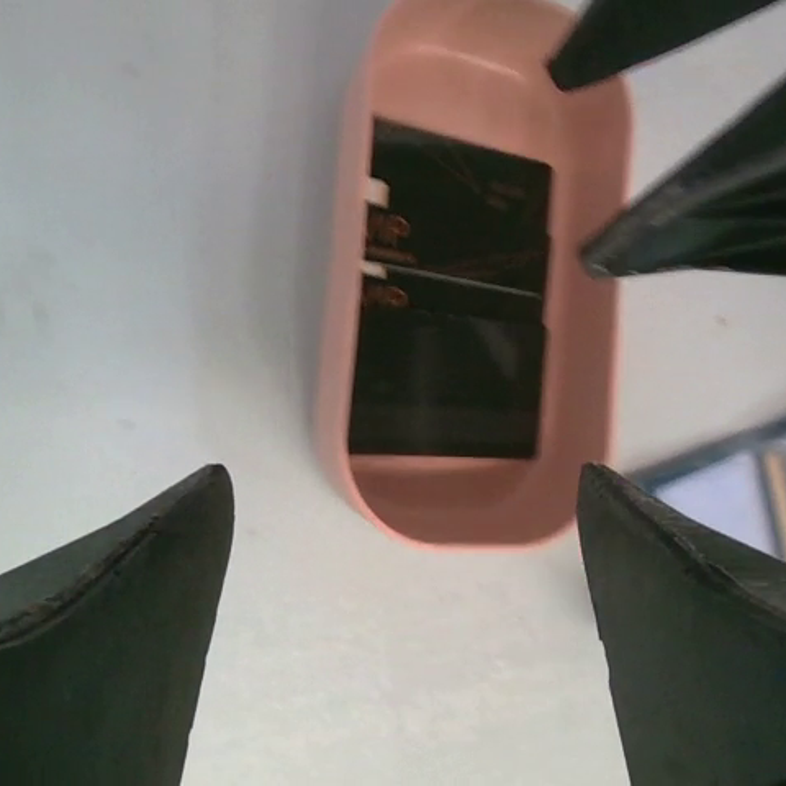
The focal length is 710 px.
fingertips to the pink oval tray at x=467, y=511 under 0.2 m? yes
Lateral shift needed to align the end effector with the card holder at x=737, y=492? 0.144 m to the right
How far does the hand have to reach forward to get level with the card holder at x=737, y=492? approx. 0.080 m
